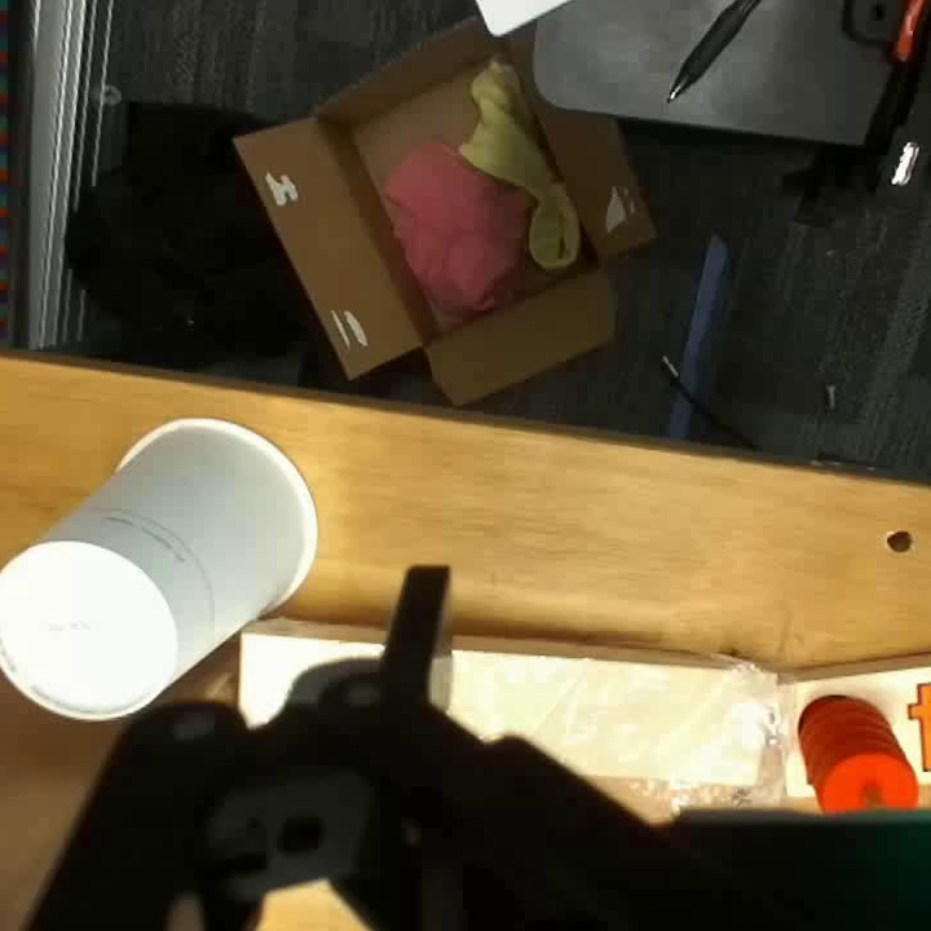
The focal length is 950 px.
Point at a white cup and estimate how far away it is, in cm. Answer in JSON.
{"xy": [177, 554], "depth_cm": 30.1}
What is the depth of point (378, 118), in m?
1.040
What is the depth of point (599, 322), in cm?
109.7
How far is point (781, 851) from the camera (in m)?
0.091
